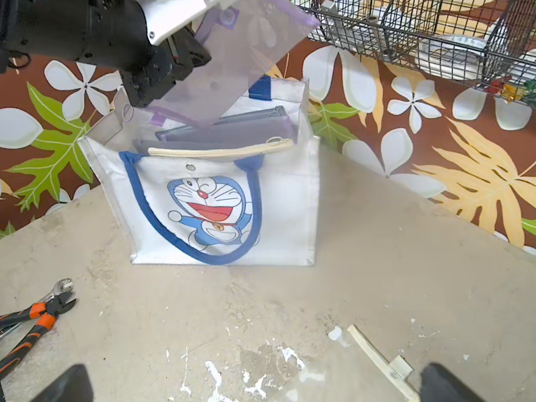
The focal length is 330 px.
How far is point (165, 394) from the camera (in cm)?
43.3
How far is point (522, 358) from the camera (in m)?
0.431
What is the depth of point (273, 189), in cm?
44.9
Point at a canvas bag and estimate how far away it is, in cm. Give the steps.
Pixel: (257, 228)
Edges: (94, 170), (319, 172)
Size in pixels = sqrt((319 - 94)^2 + (172 - 170)^2) = 225 px
True size ≈ 30.3 cm
Depth = focal length * true size / size in pixels = 330 * 30.3 / 225 = 44.4 cm
